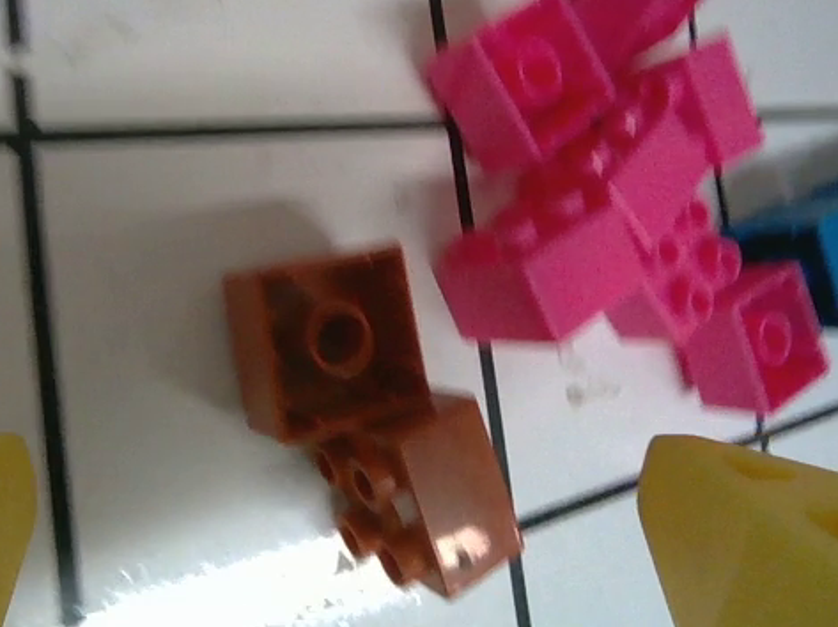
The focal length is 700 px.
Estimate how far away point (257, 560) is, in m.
0.141
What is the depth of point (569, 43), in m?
0.166
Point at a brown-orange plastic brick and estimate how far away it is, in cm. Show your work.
Position in the image: (325, 333)
Edges: (236, 365), (415, 331)
Size in pixels = √((415 - 236)² + (365 - 331)²) = 182 px
Actual size ≈ 3.6 cm
Depth = focal length × actual size / size in pixels = 700 × 3.6 / 182 = 13.8 cm
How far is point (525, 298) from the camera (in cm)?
14.4
